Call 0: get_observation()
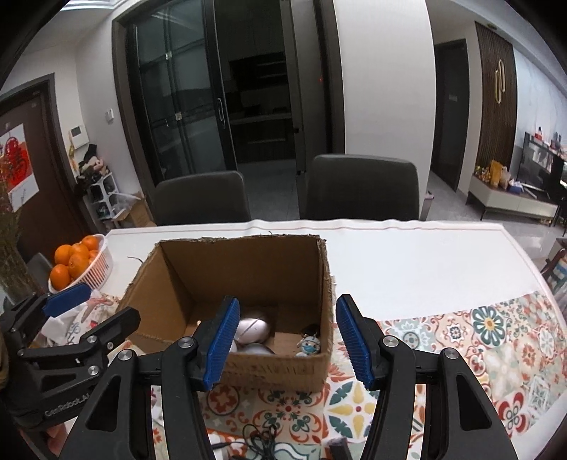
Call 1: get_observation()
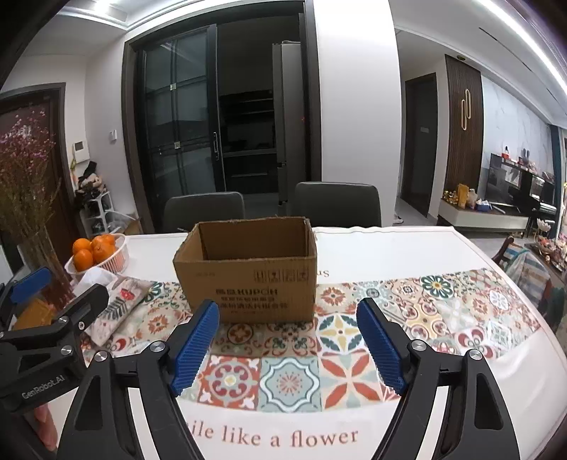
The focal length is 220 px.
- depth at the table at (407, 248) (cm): 59.6
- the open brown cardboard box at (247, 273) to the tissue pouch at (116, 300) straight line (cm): 32.6
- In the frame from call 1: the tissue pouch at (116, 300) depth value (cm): 35.8
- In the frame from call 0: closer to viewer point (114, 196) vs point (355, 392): point (355, 392)
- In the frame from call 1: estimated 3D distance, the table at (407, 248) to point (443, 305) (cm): 25.3
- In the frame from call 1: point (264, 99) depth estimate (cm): 279.7
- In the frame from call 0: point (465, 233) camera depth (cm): 44.4
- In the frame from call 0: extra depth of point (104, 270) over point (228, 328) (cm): 34.5
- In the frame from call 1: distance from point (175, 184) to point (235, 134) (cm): 195.0
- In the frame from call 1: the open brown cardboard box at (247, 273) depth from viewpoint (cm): 31.9
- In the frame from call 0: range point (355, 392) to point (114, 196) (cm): 199.7
